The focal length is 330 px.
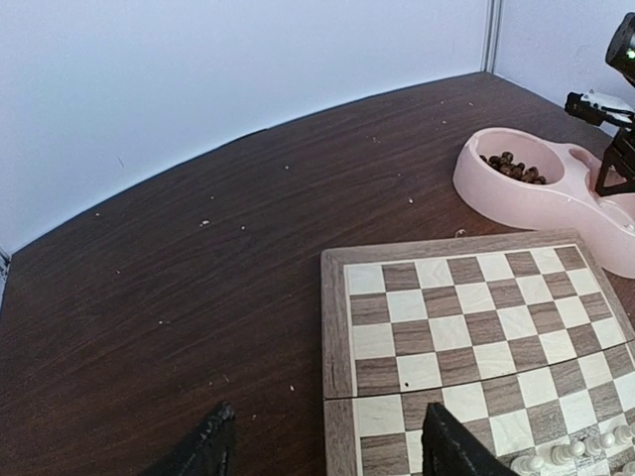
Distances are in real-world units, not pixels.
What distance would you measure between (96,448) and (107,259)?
24.2cm

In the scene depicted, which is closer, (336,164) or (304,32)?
(336,164)

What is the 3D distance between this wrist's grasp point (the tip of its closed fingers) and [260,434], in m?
0.17

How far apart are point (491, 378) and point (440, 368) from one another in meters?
0.04

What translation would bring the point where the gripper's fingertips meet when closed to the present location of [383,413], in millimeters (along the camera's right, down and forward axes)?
(39, 61, 117)

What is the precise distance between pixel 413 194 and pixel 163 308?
12.36 inches

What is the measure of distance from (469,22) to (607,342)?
0.76 meters

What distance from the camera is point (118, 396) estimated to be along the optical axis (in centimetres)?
25.1

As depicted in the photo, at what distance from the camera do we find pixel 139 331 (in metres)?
0.30

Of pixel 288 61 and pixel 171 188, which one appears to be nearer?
pixel 171 188

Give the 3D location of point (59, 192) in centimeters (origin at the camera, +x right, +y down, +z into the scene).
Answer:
(-45.3, -9.4, 43.7)

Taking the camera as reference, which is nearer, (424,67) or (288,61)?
(288,61)

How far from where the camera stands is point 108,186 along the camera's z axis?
484mm

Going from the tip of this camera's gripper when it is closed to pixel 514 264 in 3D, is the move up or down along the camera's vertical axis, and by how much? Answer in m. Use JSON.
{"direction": "up", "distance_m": 0.038}

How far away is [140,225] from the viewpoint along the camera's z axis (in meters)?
0.41

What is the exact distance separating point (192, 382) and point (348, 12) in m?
0.61

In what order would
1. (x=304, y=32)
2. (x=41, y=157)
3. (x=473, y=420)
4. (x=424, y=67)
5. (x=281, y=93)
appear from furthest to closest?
(x=424, y=67)
(x=281, y=93)
(x=304, y=32)
(x=41, y=157)
(x=473, y=420)

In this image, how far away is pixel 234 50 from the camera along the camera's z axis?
0.46m

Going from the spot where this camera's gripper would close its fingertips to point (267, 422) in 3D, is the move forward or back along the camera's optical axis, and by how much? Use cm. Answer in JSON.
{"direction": "forward", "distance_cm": 14.1}

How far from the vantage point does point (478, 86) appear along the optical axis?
63.1 centimetres

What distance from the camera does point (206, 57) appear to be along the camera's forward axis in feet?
1.46

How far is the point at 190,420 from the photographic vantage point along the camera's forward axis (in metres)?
0.24

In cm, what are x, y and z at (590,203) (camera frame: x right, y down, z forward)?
(29.7, -5.0, 29.1)

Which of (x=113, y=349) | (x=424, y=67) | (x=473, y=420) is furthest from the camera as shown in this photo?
(x=424, y=67)

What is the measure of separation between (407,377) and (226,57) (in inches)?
20.13

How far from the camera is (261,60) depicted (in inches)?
19.35

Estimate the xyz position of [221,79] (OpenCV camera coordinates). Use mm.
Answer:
(-170, -274, 479)
